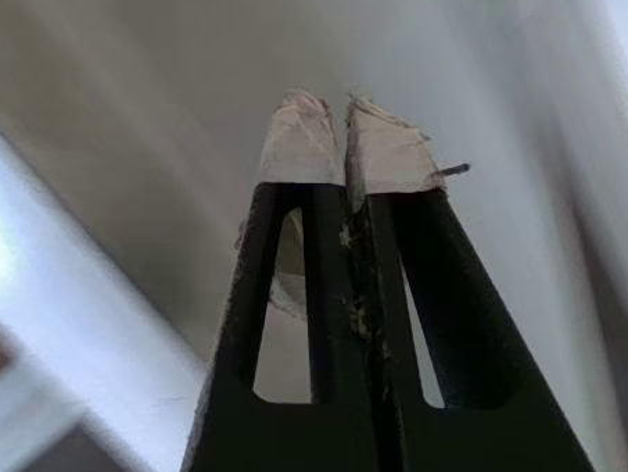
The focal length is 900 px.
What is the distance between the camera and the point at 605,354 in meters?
0.94

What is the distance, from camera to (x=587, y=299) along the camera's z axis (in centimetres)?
88.6

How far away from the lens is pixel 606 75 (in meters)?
0.76

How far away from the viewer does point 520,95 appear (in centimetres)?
73.6

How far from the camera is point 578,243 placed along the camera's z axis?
2.781ft
